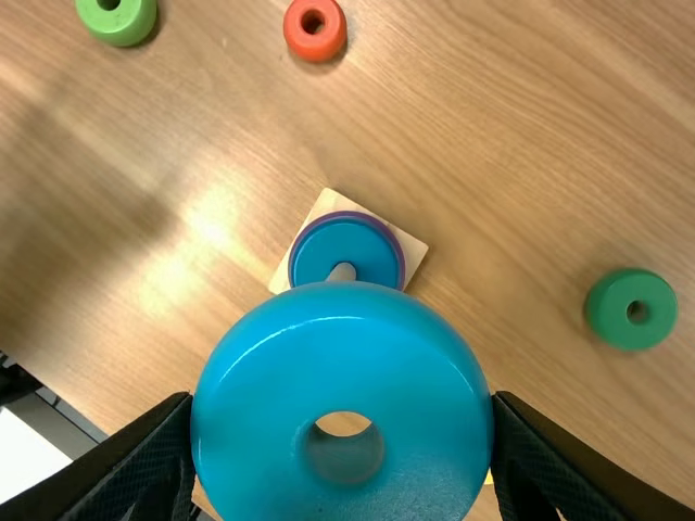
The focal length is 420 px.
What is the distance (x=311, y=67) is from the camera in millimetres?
305

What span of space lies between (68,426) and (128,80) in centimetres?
29.6

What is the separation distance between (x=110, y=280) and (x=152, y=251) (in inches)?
1.63

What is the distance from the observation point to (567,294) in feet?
1.014

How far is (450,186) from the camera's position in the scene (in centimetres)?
30.7

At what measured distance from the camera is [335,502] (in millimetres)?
87

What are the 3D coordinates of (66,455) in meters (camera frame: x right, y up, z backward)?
(-0.228, -0.161, -0.346)

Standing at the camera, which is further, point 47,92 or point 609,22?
point 47,92

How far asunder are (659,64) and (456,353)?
1.080 feet

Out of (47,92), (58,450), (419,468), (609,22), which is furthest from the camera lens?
(58,450)

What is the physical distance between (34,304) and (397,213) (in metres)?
0.291

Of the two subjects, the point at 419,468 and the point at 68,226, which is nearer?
the point at 419,468

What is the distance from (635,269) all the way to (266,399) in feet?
1.021

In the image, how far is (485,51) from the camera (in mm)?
299

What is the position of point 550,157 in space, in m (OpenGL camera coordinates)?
(0.151, 0.076, -0.302)

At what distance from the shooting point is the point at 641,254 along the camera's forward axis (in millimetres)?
304

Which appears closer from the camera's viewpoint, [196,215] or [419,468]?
[419,468]

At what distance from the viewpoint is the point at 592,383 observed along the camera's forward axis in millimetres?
313

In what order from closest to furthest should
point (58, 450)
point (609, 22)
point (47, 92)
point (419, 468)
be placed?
1. point (419, 468)
2. point (609, 22)
3. point (47, 92)
4. point (58, 450)

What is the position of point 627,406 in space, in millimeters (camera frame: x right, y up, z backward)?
(215, -109, -313)

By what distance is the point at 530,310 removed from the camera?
12.25 inches

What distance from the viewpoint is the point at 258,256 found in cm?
31.7

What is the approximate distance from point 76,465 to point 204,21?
0.326 metres
